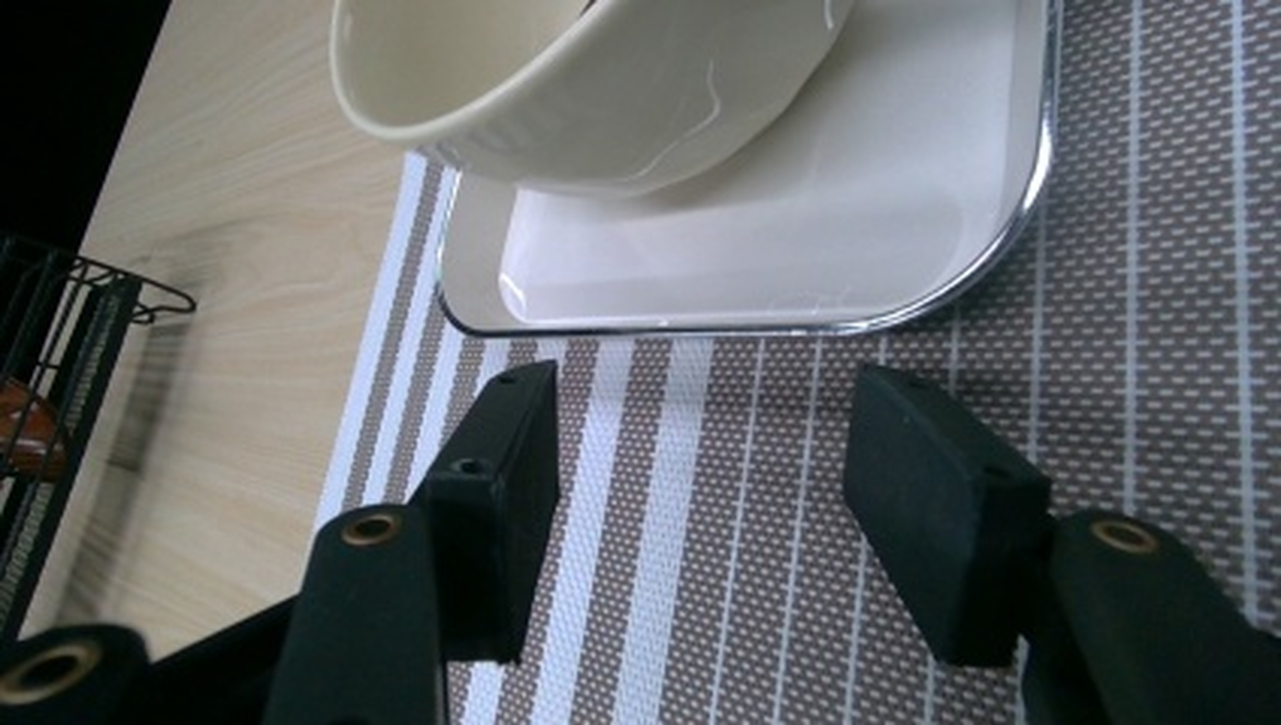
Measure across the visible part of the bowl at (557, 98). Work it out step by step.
Physical span ≈ 9.1 cm
Edge pixels: (339, 98), (793, 98)
Span in the image = 793 − 339 = 454 px
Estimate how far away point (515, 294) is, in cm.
19.2
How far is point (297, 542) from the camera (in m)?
0.23
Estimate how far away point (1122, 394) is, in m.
0.10
